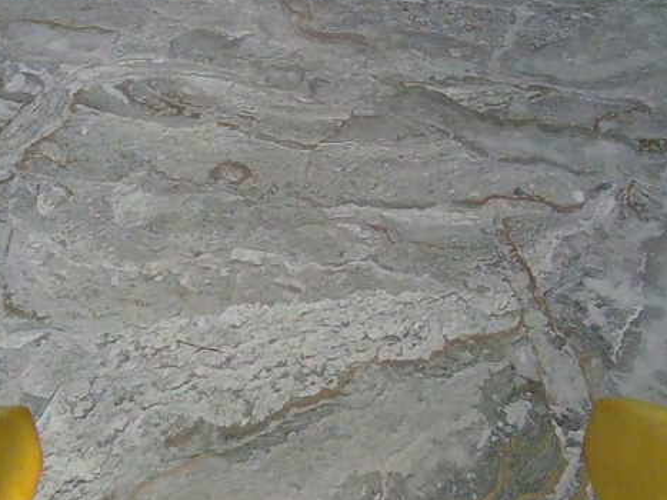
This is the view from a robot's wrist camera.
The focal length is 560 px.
Looking through the camera, point (617, 333) is about 17.2 cm away.
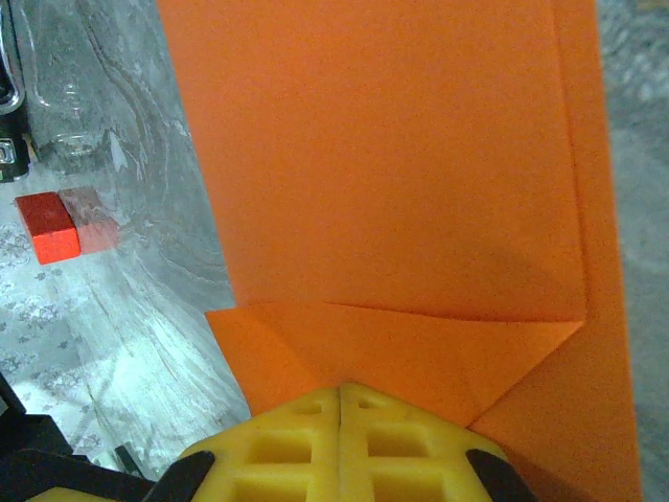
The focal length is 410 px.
Looking through the camera, point (256, 77) is about 8.7 cm away.
